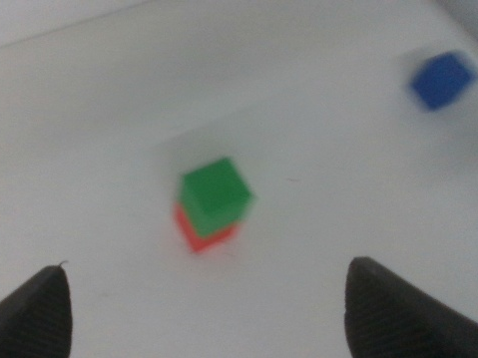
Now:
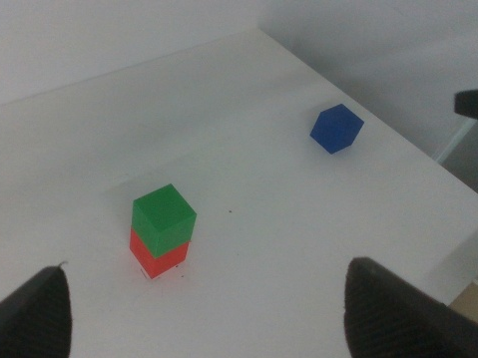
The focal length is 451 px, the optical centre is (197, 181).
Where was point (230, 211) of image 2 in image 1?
[293, 181]
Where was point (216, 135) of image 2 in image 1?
[285, 82]
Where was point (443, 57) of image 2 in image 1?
out of view
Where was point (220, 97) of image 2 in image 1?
[294, 32]
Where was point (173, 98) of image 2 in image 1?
[237, 32]
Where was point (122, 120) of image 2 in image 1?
[175, 58]
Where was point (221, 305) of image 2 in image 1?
[273, 295]
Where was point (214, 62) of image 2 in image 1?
out of view
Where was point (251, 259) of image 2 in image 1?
[314, 242]
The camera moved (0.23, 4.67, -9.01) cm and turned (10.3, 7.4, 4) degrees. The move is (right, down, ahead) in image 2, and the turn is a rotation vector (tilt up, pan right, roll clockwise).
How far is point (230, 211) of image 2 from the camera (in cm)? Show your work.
Match in image 1: (293, 181)
Lens distortion: small
Corrected for the turn = (293, 181) rotated by (-10.3, -7.4, -4) degrees = (237, 258)
Parallax in y = 258 - 211 = 47 px
Pixels from centre = 258 - 181 = 77 px
Depth = (focal length * move down - pixels from centre * move ahead) / parallax = (451 * 4.67 - 77 * (-9.01)) / 47 = (2106.17 - (-693.77)) / 47 = 2799.94 / 47 = 59.6 cm
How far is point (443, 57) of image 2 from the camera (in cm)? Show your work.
Match in image 1: out of view, so can't triangulate
Estimated depth ≈ 82.3 cm
